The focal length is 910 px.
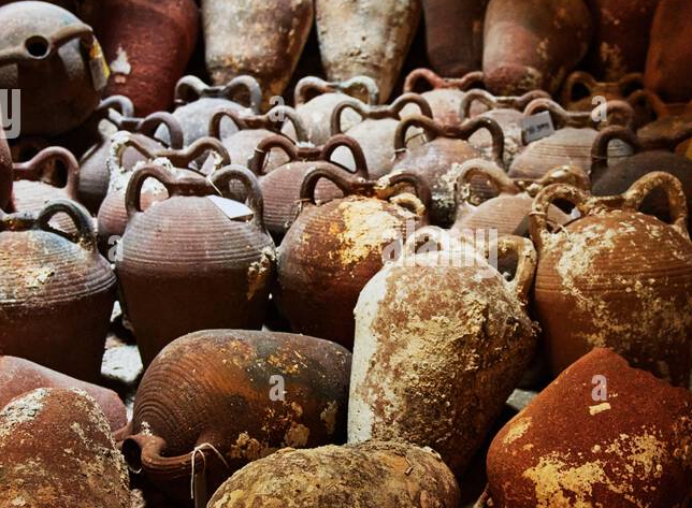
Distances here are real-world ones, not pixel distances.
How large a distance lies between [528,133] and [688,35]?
122 centimetres

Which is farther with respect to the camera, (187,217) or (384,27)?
(384,27)

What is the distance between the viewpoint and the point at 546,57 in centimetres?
479

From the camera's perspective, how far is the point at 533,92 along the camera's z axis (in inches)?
169

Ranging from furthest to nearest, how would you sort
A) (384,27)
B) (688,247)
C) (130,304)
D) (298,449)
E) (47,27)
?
(384,27) → (47,27) → (130,304) → (688,247) → (298,449)

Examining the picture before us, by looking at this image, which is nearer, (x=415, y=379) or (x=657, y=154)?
(x=415, y=379)

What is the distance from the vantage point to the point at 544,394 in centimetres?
239

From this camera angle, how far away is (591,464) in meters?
2.18

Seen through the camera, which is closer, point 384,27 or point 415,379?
point 415,379

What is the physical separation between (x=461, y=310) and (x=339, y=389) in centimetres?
46

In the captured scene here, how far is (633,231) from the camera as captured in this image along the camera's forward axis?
2.74m

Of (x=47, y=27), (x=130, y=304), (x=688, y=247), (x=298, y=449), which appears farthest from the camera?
(x=47, y=27)

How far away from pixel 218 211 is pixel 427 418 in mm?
1118

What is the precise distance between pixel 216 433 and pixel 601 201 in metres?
1.42

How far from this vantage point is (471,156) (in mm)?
3837

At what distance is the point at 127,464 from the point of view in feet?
8.90

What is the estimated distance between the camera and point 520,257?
2.89 metres

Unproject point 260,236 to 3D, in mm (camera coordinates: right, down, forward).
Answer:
(-300, -59, 3327)

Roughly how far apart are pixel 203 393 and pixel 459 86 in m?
2.66

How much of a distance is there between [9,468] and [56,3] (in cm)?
340

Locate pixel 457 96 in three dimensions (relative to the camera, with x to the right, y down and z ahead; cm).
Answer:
(55, -77, 446)

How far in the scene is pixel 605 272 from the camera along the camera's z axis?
2696 mm

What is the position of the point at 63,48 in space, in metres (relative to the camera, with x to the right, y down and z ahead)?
(-1.19, -0.87, 4.09)
